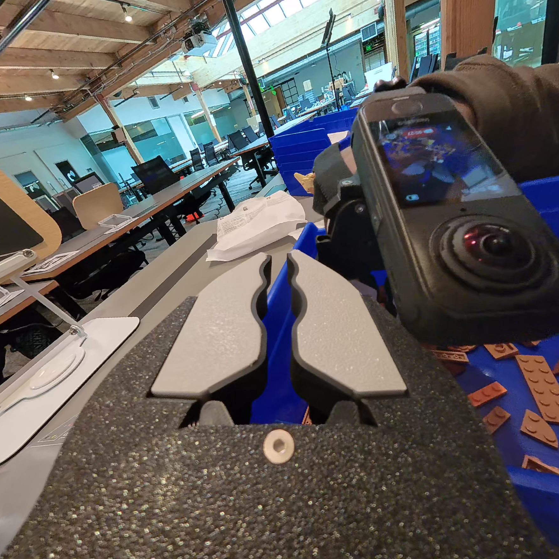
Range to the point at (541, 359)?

I'd say 18 centimeters.

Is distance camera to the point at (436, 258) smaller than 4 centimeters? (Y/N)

N

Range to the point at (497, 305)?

About 7 centimeters.

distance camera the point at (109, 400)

That's 6 centimeters.

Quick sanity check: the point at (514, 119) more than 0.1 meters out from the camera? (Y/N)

Y

